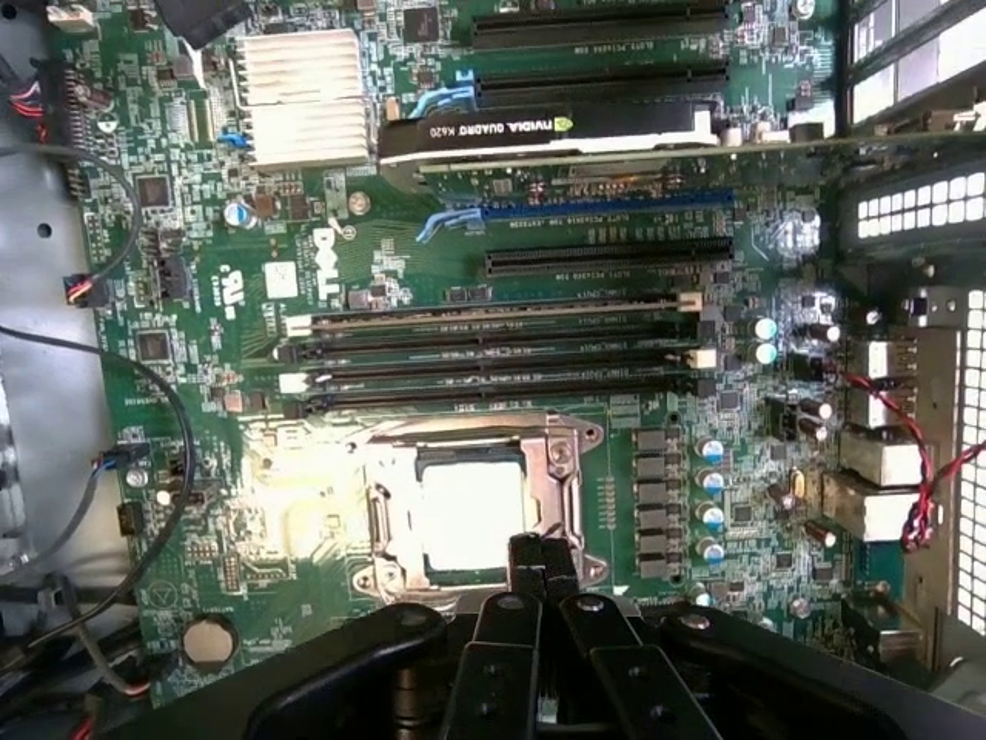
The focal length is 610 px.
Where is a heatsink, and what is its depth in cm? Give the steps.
Position in the image: (302, 100)
Endpoints: (297, 32), (308, 165)
Size in pixels = sqrt((308 - 297)**2 + (165 - 32)**2) = 133 px
Actual size ~ 4.5 cm
Distance from the camera = focal length * actual size / size in pixels = 610 * 4.5 / 133 = 20.6 cm
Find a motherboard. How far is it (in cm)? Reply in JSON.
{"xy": [324, 247], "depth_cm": 23.0}
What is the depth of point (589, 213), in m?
0.226
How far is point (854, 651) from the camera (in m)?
0.245
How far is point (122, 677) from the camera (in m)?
0.230
